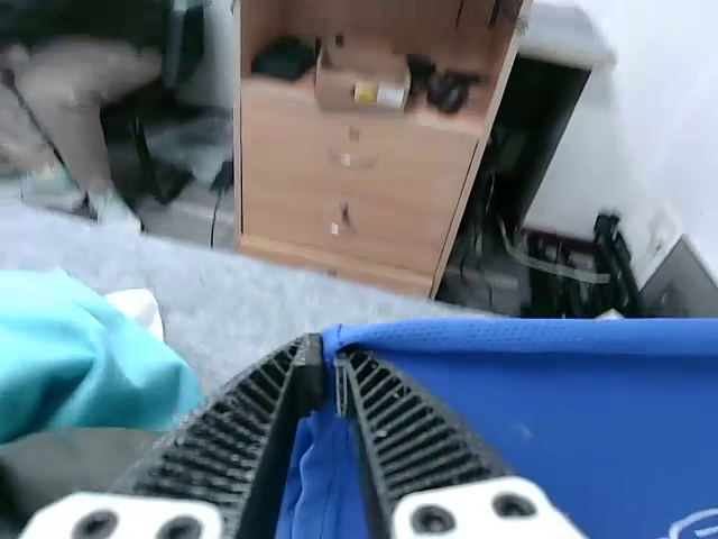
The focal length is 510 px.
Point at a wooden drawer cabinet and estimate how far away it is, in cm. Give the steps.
Pixel: (359, 168)
Opposite edges: (237, 148), (482, 148)
Apparent span = 482 - 237 = 245 px
Actual span ~ 49.9 cm
Distance from the camera = focal length * actual span / apparent span = 510 * 49.9 / 245 = 103.9 cm
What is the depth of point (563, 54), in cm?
116.6
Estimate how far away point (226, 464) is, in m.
0.084
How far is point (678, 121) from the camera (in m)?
1.168
